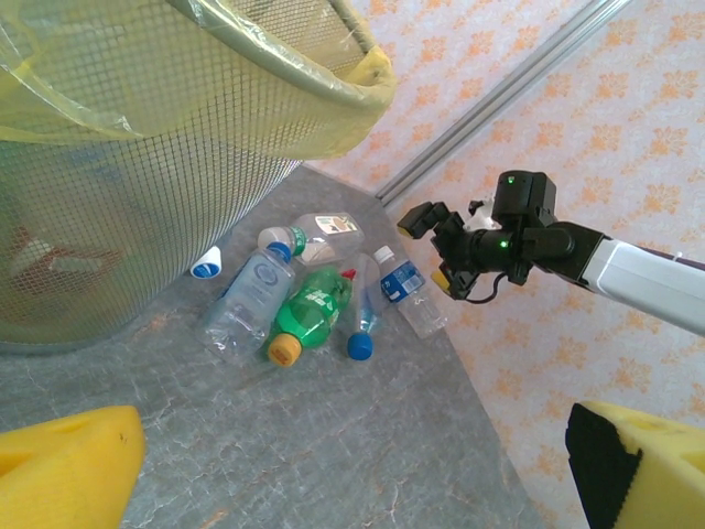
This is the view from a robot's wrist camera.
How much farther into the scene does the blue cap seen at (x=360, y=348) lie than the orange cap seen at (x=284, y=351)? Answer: 9.8 cm.
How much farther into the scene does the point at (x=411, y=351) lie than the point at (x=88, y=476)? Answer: 59.9 cm.
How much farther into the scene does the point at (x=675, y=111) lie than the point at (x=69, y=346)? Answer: 36.5 cm.
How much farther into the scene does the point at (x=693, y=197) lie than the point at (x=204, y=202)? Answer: 42.2 cm.
